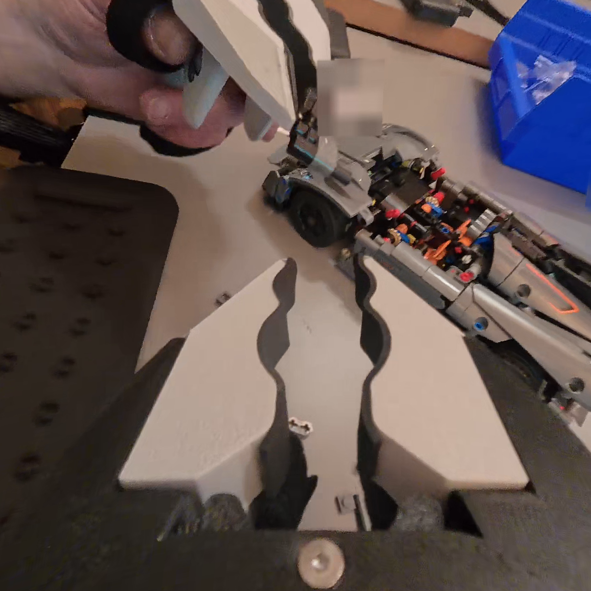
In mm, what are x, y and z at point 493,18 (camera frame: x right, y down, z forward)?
(294, -406, 545)

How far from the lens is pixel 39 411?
177mm

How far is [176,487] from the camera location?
64 mm

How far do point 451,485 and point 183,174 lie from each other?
11.46 inches

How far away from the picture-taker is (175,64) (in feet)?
0.575

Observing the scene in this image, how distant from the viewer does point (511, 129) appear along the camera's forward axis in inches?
14.49

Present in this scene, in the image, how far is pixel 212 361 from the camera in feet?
0.288

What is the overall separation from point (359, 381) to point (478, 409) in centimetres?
16.7

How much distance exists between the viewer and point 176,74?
0.212m

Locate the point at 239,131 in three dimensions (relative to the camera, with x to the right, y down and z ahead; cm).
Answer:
(-4.7, -14.3, 34.4)

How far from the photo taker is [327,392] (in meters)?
0.229

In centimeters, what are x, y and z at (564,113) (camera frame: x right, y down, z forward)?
(25.2, -16.9, 33.9)

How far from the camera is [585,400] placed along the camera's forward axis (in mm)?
194

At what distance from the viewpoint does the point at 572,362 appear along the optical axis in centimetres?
19.8
